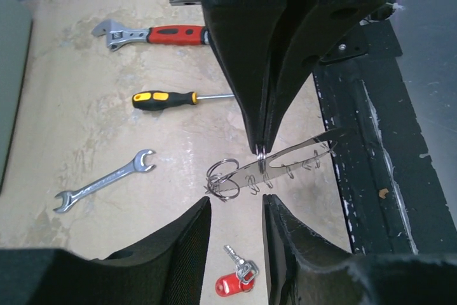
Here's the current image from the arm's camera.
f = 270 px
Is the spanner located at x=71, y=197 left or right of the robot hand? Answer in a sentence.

To grasp the spanner located at x=71, y=197, the jaws have to slide left.

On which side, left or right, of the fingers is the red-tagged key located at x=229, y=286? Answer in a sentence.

To reach the red-tagged key located at x=229, y=286, the hand has to go left.

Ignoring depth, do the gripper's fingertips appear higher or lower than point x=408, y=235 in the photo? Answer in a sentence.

The gripper's fingertips are higher in the photo.

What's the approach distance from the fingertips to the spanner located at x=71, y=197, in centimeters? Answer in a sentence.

For the fingertips to be even with the spanner located at x=71, y=197, the arm must advance 14.3 cm.

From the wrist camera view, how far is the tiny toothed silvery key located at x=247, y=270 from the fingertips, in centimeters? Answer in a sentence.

The tiny toothed silvery key located at x=247, y=270 sits 21.2 cm from the gripper's fingertips.

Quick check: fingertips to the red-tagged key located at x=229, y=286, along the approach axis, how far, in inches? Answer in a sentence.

Projected onto the approach axis, the distance from the fingertips to the red-tagged key located at x=229, y=286 comes to 0.7 in.

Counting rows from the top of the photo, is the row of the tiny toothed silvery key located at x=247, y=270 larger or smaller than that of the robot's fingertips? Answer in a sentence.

The row number is larger for the tiny toothed silvery key located at x=247, y=270.

